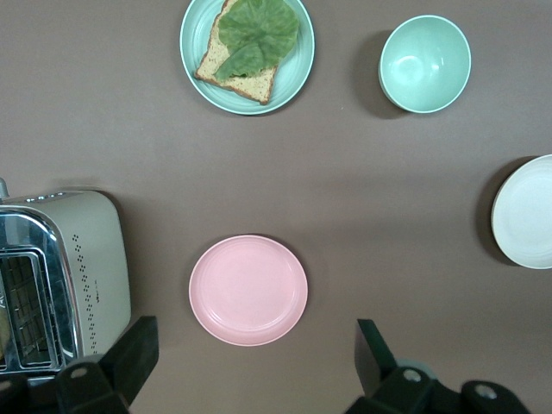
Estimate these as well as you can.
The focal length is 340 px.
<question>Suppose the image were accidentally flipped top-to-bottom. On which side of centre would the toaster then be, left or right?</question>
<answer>Left.</answer>
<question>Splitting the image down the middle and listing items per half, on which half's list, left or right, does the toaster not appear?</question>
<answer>Right.</answer>
